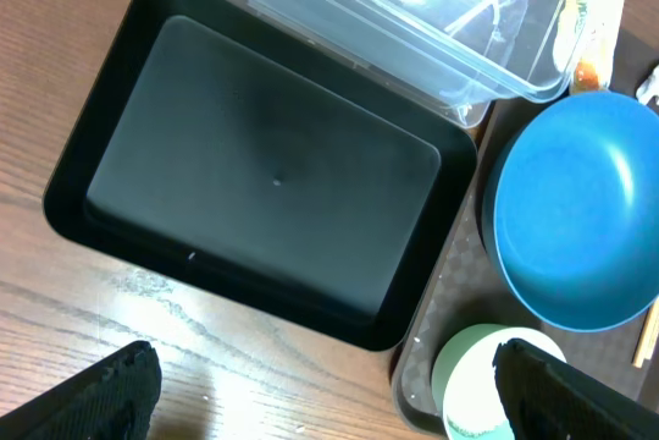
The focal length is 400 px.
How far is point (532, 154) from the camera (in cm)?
35.5
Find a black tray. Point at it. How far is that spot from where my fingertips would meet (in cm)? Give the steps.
Where the fingertips would meet: pixel (321, 361), depth ≈ 9.5 cm
Black tray: pixel (262, 183), depth ≈ 31.6 cm
Forward = object depth - fingertip depth = 31.6 - 9.5 = 22.1 cm
Right of the fingertips ≈ -4.9 cm
Down from the fingertips ≈ -6.3 cm
Straight-line distance = sqrt(forward^2 + right^2 + down^2) = sqrt(22.1^2 + (-4.9)^2 + (-6.3)^2) = 23.5 cm
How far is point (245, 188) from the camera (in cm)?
31.4
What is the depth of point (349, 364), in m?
0.344
